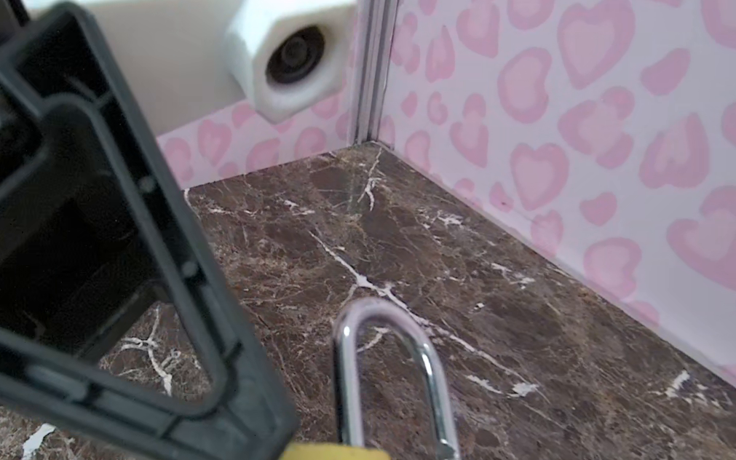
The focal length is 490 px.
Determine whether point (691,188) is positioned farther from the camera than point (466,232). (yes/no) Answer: No
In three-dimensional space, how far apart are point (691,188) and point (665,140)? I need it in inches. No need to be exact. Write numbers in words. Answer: Two inches
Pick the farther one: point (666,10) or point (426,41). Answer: Point (426,41)
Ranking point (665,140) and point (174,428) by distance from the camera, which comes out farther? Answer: Point (665,140)
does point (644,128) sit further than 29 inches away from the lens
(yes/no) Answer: No
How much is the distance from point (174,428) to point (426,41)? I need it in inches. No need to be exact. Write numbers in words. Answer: Twenty-eight inches
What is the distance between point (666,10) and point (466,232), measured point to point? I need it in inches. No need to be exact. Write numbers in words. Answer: Ten inches
